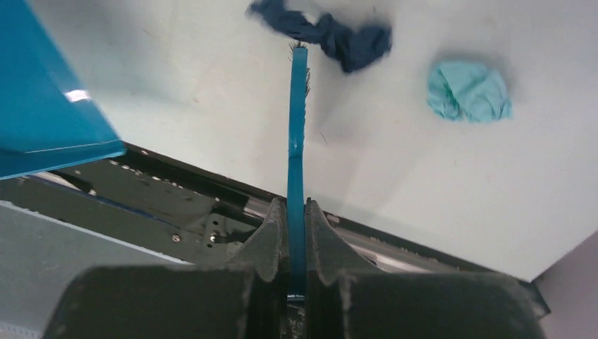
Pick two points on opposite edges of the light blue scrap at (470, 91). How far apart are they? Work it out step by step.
Actual size ≈ 4.5 cm
Edge pixels: (470, 61), (470, 121)
Size in pixels = 121 - 61 = 60 px
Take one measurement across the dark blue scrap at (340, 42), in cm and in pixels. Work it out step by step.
Actual size ≈ 9.0 cm
Edge pixels: (267, 25), (385, 53)
Size in pixels = √((385 - 267)² + (53 - 25)²) = 121 px
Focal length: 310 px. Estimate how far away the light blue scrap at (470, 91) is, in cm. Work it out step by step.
Distance = focal length · actual size / size in pixels = 310 · 4.5 / 60 = 23.2 cm
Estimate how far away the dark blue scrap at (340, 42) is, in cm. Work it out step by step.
Distance = focal length · actual size / size in pixels = 310 · 9.0 / 121 = 23.1 cm
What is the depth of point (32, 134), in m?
0.23
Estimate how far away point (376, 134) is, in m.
0.27
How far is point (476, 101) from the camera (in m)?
0.22
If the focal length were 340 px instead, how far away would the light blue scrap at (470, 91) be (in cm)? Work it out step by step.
Distance = focal length · actual size / size in pixels = 340 · 4.5 / 60 = 25.5 cm
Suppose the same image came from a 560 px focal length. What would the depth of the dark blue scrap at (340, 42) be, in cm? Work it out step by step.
Distance = focal length · actual size / size in pixels = 560 · 9.0 / 121 = 41.7 cm
